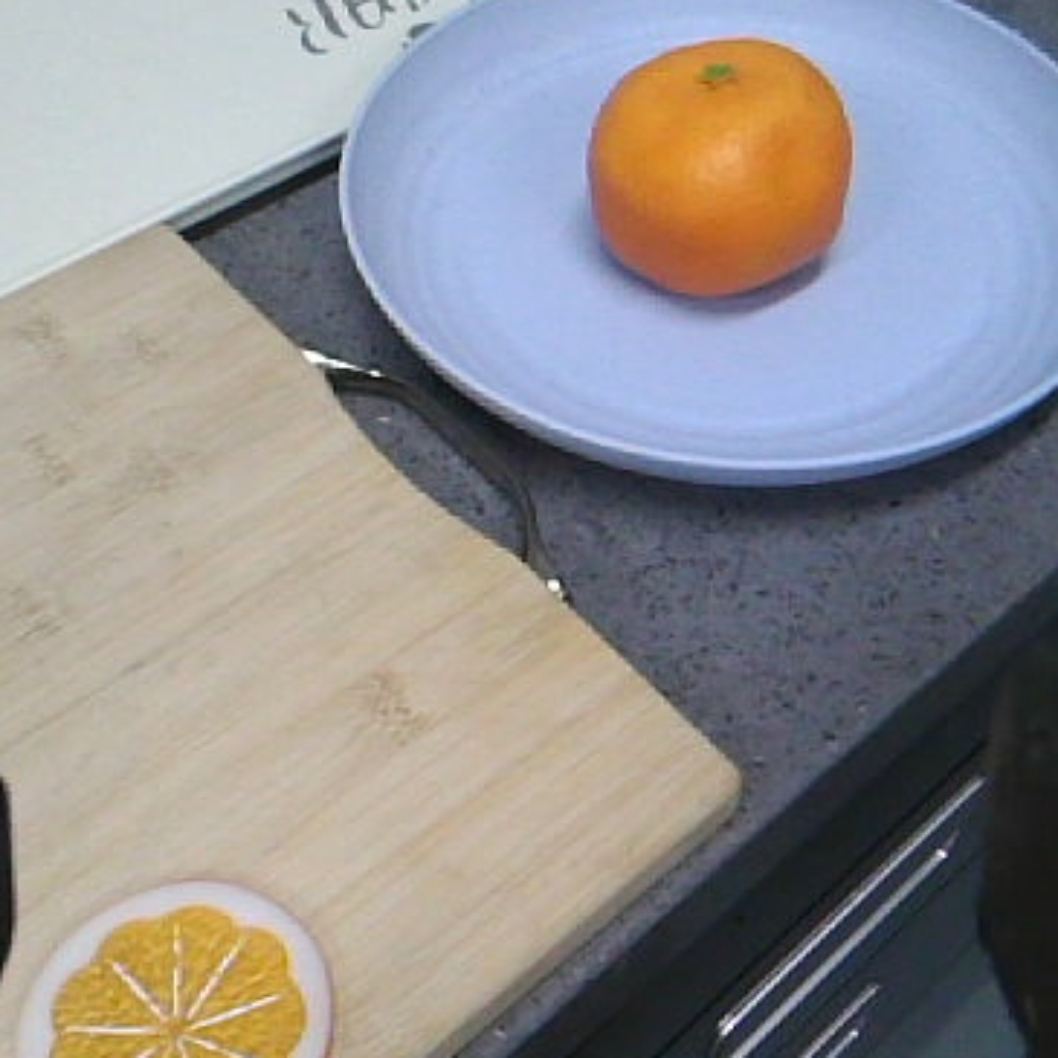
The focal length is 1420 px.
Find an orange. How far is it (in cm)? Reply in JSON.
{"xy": [720, 146], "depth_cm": 37.0}
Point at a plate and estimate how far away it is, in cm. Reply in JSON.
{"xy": [978, 276], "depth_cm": 41.3}
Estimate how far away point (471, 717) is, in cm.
31.2
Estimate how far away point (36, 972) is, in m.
0.28
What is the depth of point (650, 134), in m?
0.38
